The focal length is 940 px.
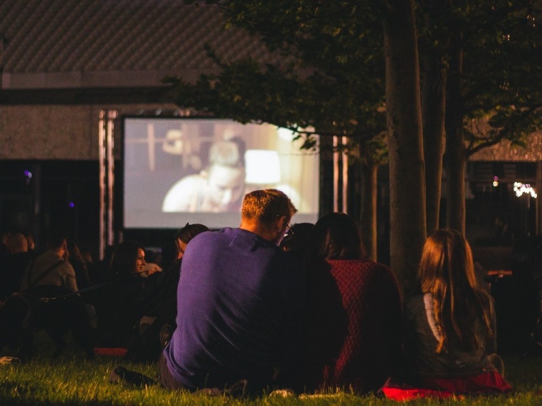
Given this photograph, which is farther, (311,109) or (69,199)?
(69,199)

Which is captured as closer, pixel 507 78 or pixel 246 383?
pixel 246 383

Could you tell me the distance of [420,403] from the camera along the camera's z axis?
565 centimetres

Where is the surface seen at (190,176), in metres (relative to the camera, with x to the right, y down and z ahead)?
(-1.96, -0.65, 22.95)

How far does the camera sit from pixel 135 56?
95.4 feet

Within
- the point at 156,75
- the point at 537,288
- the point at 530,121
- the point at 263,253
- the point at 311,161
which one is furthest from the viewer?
the point at 156,75

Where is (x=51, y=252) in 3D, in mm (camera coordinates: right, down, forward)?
(-2392, 540, 10250)

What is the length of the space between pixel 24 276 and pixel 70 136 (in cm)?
1809

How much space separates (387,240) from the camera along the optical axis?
24.1 metres

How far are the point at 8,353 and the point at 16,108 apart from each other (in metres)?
19.7

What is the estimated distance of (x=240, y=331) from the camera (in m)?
5.68

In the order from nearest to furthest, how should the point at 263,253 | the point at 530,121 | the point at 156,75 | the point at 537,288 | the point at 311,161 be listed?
1. the point at 263,253
2. the point at 537,288
3. the point at 530,121
4. the point at 311,161
5. the point at 156,75

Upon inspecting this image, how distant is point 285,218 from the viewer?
5.76m

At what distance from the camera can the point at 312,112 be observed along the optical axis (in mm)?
16359

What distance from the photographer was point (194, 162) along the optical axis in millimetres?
22969

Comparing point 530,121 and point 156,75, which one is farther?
point 156,75

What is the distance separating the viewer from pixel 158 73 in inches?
1127

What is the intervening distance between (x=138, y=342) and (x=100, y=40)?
2239 cm

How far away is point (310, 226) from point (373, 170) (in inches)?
450

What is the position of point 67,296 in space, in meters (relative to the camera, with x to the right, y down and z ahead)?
(-1.84, 0.85, 8.55)

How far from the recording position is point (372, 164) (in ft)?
60.7

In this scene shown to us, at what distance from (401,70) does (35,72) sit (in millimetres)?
21499

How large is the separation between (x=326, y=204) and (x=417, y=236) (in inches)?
618
